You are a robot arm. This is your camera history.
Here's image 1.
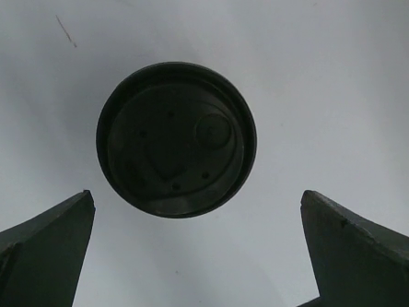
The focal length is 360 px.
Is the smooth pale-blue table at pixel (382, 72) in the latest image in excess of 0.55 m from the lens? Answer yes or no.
no
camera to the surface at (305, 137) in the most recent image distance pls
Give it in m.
0.298 m
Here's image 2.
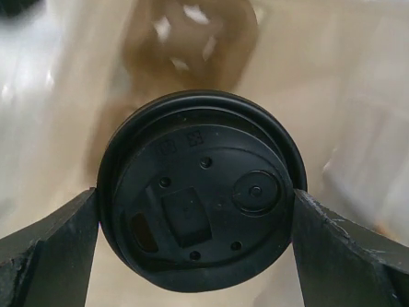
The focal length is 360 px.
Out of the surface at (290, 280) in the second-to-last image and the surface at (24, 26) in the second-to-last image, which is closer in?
the surface at (24, 26) in the second-to-last image
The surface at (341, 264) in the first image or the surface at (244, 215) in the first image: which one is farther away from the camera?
the surface at (244, 215) in the first image
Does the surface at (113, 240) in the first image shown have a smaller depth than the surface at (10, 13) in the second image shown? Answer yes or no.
no
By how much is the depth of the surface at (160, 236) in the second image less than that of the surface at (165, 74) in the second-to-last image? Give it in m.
0.042 m
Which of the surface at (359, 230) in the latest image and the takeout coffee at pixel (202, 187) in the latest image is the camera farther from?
the takeout coffee at pixel (202, 187) in the latest image
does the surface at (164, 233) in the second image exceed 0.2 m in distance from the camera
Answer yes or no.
no
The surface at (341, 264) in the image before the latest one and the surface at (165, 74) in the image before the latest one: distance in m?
0.123 m
